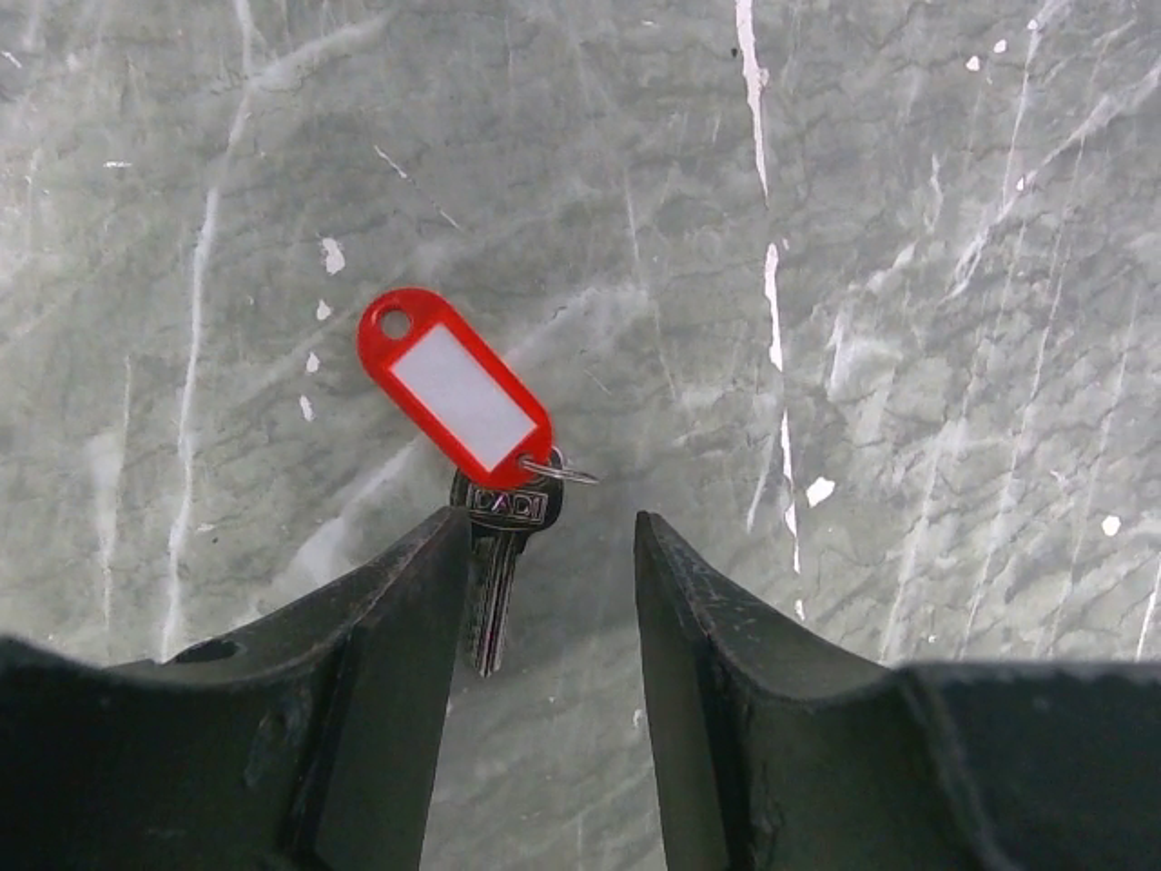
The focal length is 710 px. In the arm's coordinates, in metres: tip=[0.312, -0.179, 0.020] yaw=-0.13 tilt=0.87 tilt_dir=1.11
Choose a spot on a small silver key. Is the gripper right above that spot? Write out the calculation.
Small silver key: pixel (505, 516)
Where the gripper would land: (565, 520)
Offset right in the picture: about -0.014 m
Offset up in the picture: about 0.002 m
Picture right, in the arm's axes = (cos(yaw), sin(yaw)) = (cos(-0.13), sin(-0.13)) = (0.992, -0.130)
Picture up, in the arm's axes = (-sin(yaw), cos(yaw)) = (0.130, 0.992)
Move = offset right * picture right + offset up * picture up = -0.014 * (0.992, -0.130) + 0.002 * (0.130, 0.992) = (-0.014, 0.004) m
Goal = tip + move = (0.312, -0.179) + (-0.014, 0.004) = (0.298, -0.175) m
Length of the move = sqrt((-0.014)^2 + 0.004^2) = 0.015 m
Lined up (within 0.02 m)? 0.015 < 0.02, so yes
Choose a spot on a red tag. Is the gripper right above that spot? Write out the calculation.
Red tag: pixel (421, 352)
Where the gripper would land: (565, 520)
Offset right in the picture: about -0.032 m
Offset up in the picture: about 0.036 m
Picture right, in the arm's axes = (cos(yaw), sin(yaw)) = (cos(-0.13), sin(-0.13)) = (0.992, -0.130)
Picture up, in the arm's axes = (-sin(yaw), cos(yaw)) = (0.130, 0.992)
Move = offset right * picture right + offset up * picture up = -0.032 * (0.992, -0.130) + 0.036 * (0.130, 0.992) = (-0.027, 0.040) m
Goal = tip + move = (0.312, -0.179) + (-0.027, 0.040) = (0.285, -0.139) m
Length of the move = sqrt((-0.027)^2 + 0.040^2) = 0.048 m
Lined up (within 0.02 m)? 0.048 >= 0.02, so no
